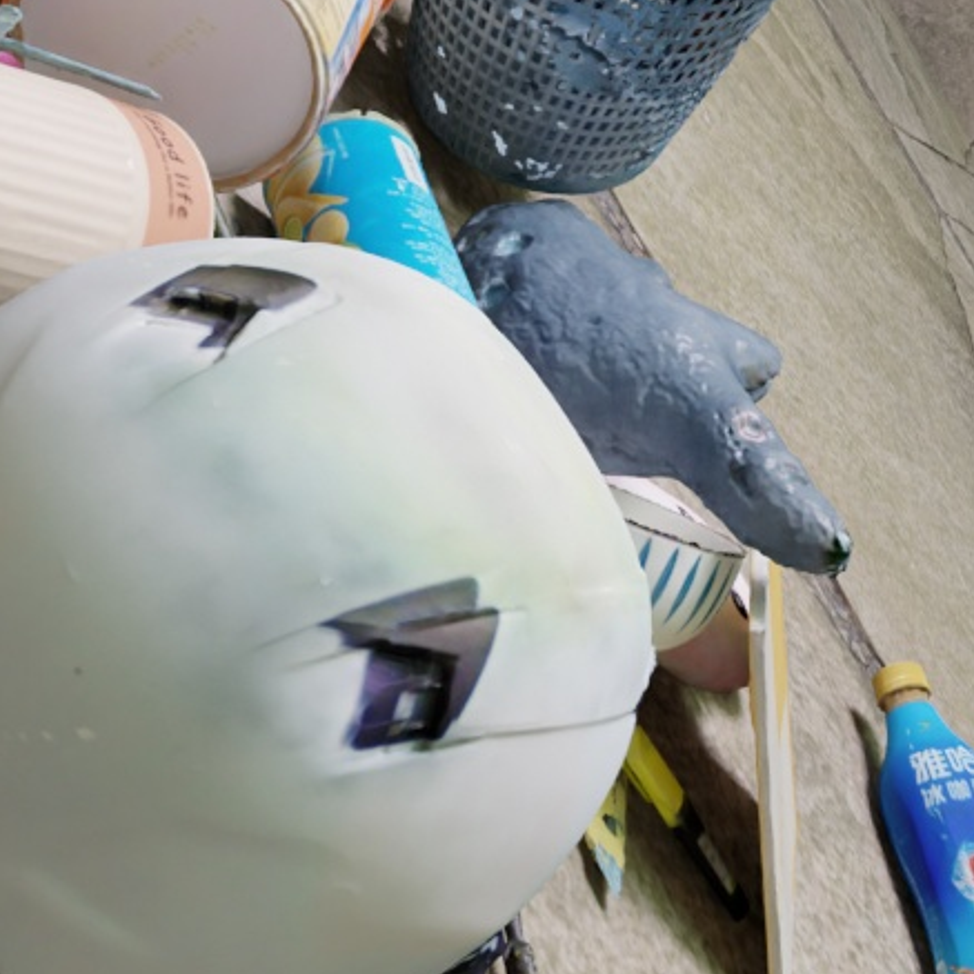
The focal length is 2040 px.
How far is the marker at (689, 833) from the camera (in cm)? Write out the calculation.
Opposite edges: (630, 746), (745, 916)
True span across the view ≈ 8.8 cm
Span in pixels = √((745 - 630)² + (916 - 746)²) = 205 px
Depth = focal length × true span / span in pixels = 2040 × 8.8 / 205 = 87.6 cm
